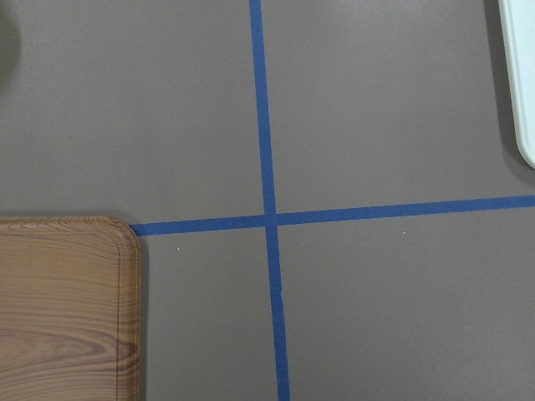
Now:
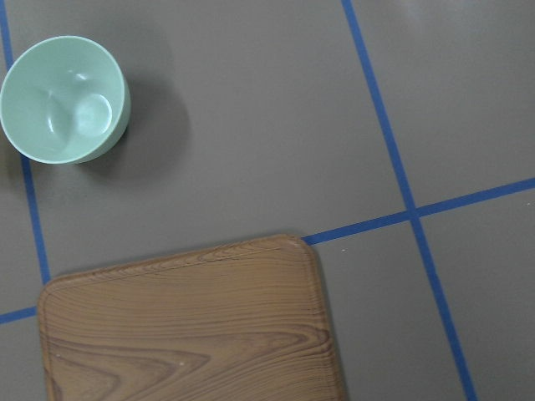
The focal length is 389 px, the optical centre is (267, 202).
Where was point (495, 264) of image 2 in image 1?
[351, 297]
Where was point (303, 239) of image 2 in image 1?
[131, 227]
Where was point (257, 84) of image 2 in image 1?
[116, 21]
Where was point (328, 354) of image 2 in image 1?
[126, 373]
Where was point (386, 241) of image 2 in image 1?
[232, 247]
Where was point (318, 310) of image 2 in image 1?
[126, 318]
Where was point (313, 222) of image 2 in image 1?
[149, 208]
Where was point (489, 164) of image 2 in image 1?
[371, 179]
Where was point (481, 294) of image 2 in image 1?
[327, 330]
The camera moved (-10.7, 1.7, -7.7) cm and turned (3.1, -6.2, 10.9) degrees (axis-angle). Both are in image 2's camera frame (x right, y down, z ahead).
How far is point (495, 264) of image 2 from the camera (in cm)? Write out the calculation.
Same point in image 1: (351, 297)
Lens distortion: small
Without the rotation = (351, 297) rotated by (-3.1, 6.2, -10.9) degrees = (417, 300)
Disparity in x = 417 - 495 = -78 px
Pixels from centre = 417 - 267 = 150 px
Depth = (focal length × move right - pixels from centre × move ahead) / disparity = (389 × (-10.7) - 150 × (-7.7)) / (-78) = (-4162.3 - (-1155)) / (-78) = -3007.3 / (-78) = 38.6 cm
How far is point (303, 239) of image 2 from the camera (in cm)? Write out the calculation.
Same point in image 1: (131, 227)
Lens distortion: small
Without the rotation = (131, 227) rotated by (-3.1, 6.2, -10.9) degrees = (185, 268)
Disparity in x = 185 - 303 = -118 px
Pixels from centre = 185 - 267 = -82 px
Depth = (focal length × move right - pixels from centre × move ahead) / disparity = (389 × (-10.7) - (-82) × (-7.7)) / (-118) = (-4162.3 - 631.4) / (-118) = -4793.7 / (-118) = 40.6 cm
